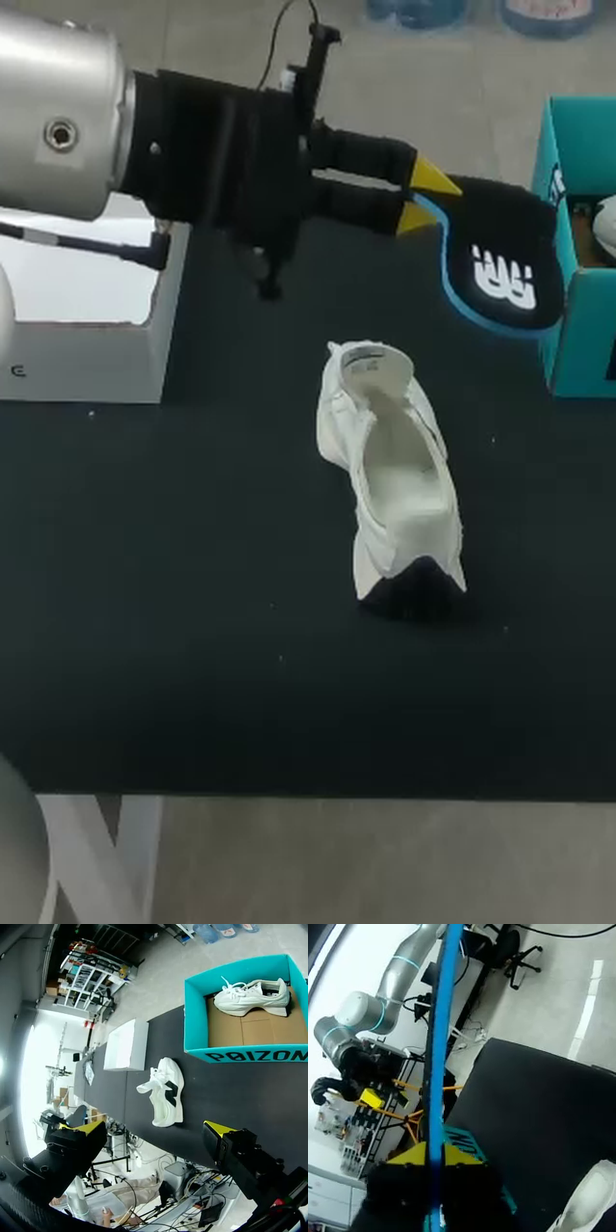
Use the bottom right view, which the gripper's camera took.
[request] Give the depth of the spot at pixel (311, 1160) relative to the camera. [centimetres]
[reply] Roughly 251 cm from the viewpoint.
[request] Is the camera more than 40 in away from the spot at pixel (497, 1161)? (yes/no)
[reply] No
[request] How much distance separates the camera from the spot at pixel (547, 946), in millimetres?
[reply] The depth is 1903 mm.
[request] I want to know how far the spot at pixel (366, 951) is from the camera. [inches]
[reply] Looks like 91 in.
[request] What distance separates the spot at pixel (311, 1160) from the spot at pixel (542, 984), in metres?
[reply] I'd say 4.17 m.
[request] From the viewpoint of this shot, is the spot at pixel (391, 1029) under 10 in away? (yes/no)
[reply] No
